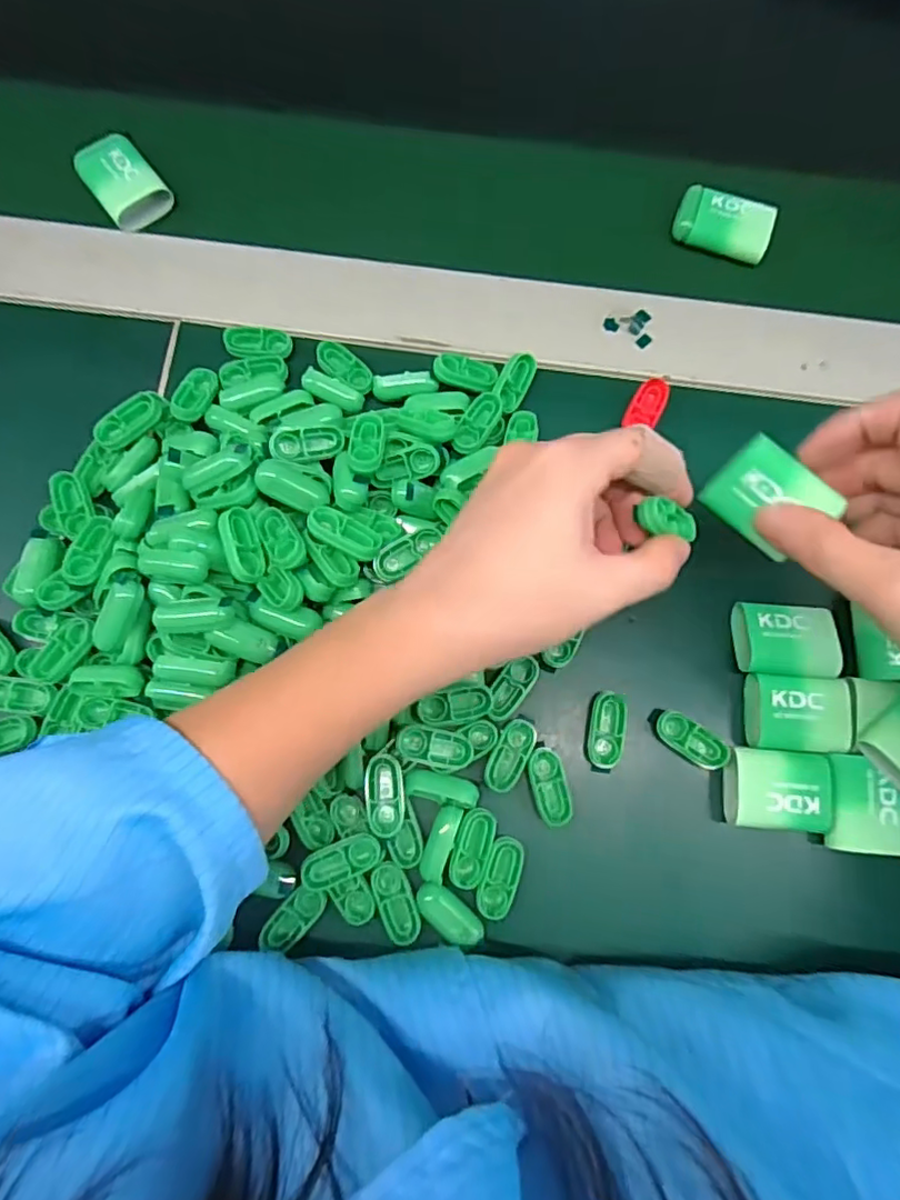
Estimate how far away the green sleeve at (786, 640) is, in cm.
29.9
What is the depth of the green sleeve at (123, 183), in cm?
35.6
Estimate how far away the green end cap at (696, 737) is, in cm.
29.5
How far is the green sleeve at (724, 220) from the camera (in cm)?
34.9
